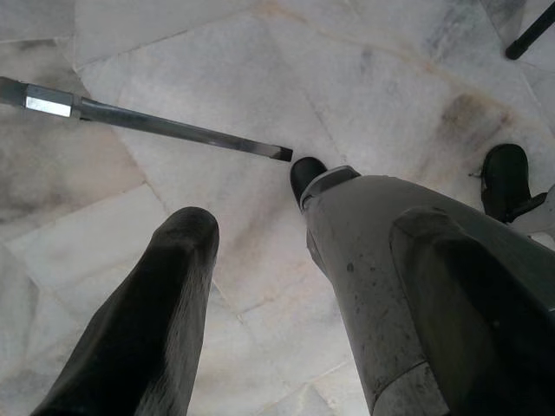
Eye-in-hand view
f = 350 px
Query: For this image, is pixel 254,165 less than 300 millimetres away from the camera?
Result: No
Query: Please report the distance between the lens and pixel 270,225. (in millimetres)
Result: Around 609 millimetres
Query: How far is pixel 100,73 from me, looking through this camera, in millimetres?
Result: Around 576 millimetres
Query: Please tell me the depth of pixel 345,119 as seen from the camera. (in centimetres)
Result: Around 57.6 centimetres
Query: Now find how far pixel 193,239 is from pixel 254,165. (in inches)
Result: Around 20.4 inches
